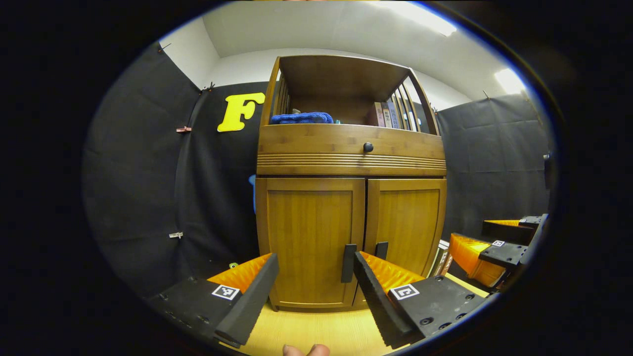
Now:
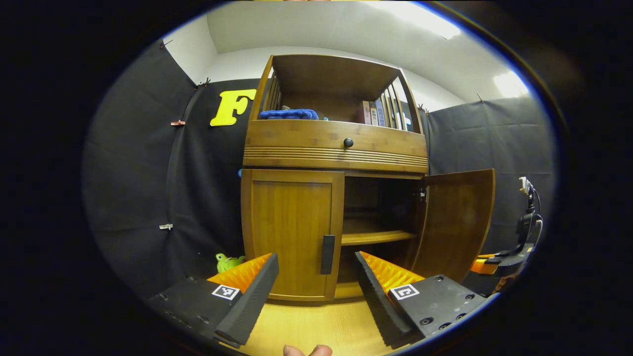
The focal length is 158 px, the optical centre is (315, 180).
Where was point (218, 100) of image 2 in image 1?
[225, 105]
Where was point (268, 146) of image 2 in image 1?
[283, 153]
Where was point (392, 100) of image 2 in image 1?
[404, 101]
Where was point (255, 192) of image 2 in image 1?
[271, 202]
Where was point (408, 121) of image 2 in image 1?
[420, 122]
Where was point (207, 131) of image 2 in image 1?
[215, 137]
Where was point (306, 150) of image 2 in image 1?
[323, 156]
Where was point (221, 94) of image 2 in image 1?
[227, 98]
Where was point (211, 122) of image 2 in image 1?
[219, 128]
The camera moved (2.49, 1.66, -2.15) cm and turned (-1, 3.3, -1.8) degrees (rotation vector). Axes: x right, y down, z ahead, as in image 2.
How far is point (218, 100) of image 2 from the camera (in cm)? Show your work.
In image 1: (225, 105)
Lens distortion: too large to triangulate
Depth: about 80.3 cm
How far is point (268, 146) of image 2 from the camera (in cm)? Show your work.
In image 1: (283, 153)
Lens distortion: too large to triangulate
Depth: about 41.3 cm
